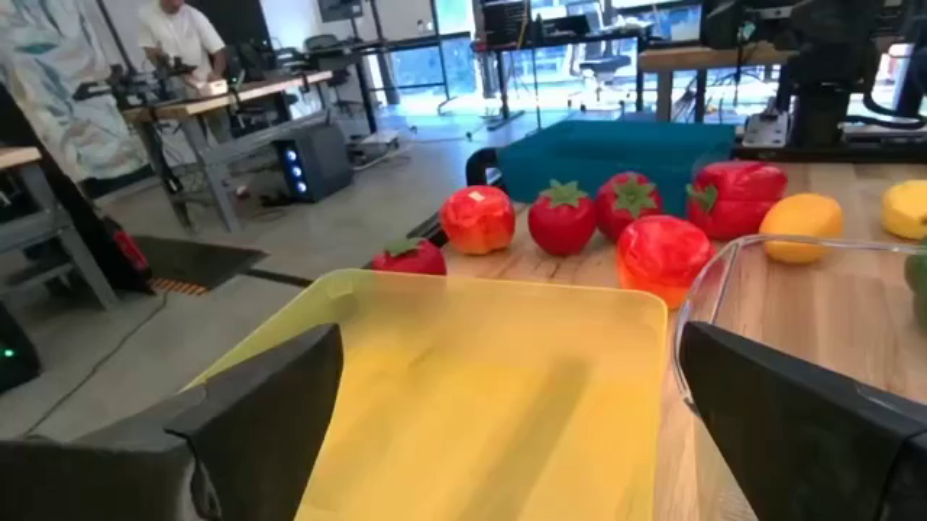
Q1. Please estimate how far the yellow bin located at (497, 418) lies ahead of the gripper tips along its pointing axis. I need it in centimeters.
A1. 15.4cm

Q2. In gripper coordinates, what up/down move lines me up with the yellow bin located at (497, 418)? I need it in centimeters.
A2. down by 14.1cm

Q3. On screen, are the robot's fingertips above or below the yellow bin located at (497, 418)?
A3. above

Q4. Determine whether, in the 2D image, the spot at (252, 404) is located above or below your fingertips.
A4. below

